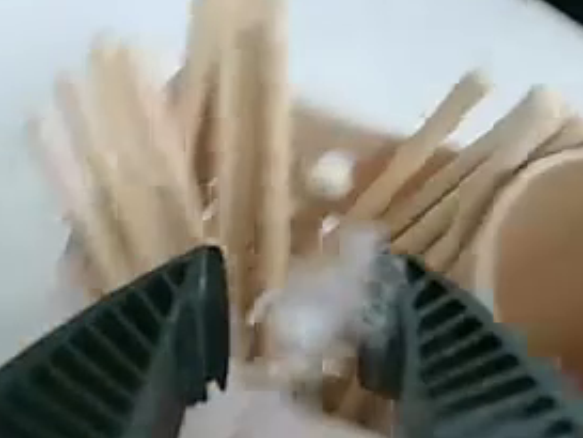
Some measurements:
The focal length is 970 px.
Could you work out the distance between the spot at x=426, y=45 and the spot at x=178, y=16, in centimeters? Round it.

approx. 13 cm

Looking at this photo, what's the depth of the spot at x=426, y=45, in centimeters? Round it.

approx. 49 cm

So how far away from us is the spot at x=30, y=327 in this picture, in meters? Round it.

approx. 0.38 m

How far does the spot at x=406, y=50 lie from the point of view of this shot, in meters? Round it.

approx. 0.49 m

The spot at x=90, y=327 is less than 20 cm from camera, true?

yes

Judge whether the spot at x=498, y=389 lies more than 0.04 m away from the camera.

yes

